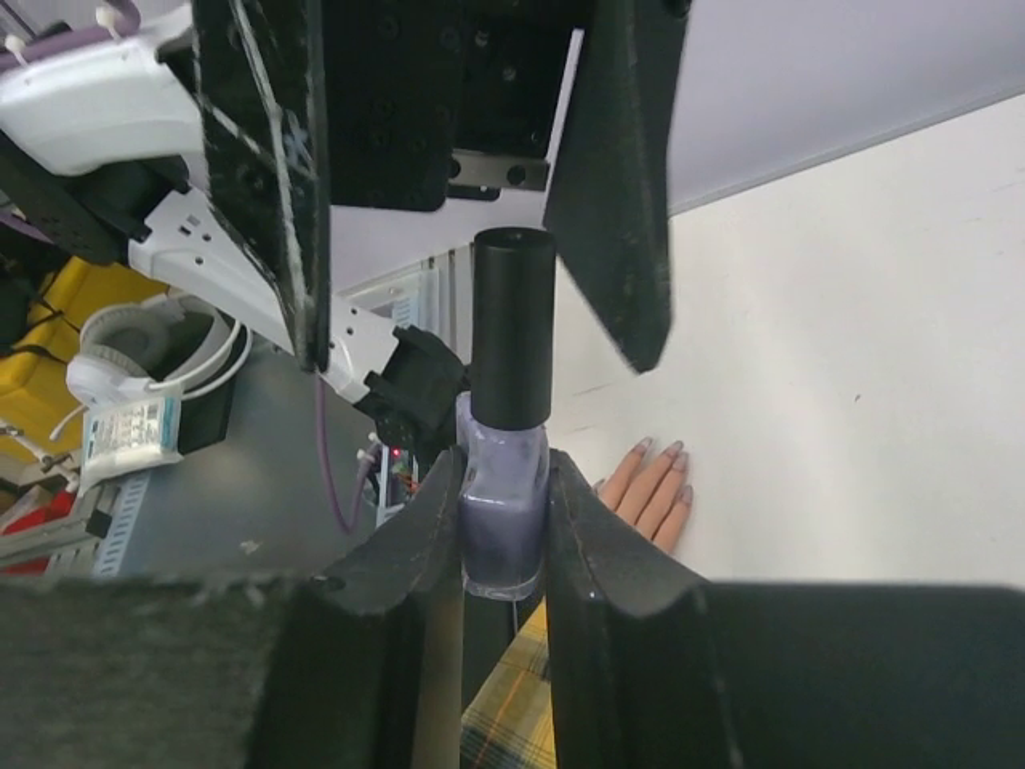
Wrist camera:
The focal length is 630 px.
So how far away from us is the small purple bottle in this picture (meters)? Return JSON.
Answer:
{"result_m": 0.11}
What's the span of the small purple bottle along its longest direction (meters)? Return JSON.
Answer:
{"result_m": 0.07}
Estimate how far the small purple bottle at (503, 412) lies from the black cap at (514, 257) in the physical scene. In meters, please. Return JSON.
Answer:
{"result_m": 0.03}
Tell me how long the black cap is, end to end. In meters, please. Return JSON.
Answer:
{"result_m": 0.04}
